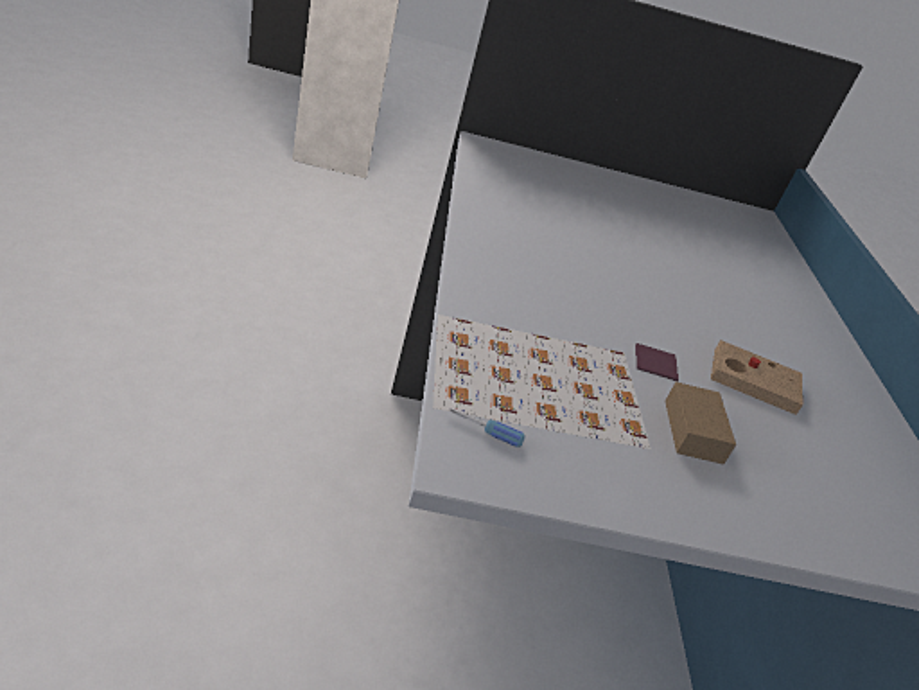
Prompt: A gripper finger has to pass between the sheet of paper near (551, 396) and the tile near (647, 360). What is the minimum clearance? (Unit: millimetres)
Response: 13 millimeters

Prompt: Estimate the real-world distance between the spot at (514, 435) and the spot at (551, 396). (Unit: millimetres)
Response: 131 millimeters

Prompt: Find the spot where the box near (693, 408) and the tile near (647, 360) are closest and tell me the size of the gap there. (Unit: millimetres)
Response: 57 millimeters

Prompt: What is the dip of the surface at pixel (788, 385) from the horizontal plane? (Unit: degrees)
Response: 0°

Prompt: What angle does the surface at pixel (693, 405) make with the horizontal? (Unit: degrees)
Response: 0°

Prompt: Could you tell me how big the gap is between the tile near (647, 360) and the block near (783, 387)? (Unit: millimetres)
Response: 56 millimeters

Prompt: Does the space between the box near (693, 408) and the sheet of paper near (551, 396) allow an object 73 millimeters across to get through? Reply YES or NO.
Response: NO

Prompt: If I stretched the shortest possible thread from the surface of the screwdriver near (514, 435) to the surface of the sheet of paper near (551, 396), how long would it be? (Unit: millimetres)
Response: 9 millimeters

